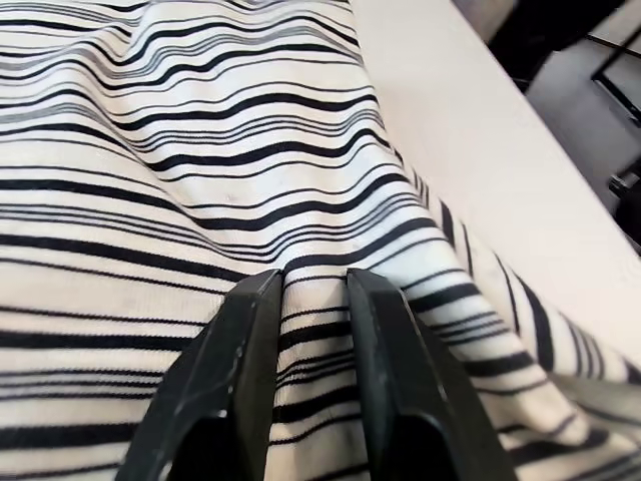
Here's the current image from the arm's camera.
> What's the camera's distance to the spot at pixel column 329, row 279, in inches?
4
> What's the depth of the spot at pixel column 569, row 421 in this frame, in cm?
7
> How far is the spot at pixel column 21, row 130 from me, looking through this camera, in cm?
10
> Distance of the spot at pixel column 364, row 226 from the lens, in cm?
11
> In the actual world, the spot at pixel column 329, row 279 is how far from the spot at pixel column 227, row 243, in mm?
37
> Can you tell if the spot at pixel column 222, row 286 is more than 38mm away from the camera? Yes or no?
yes
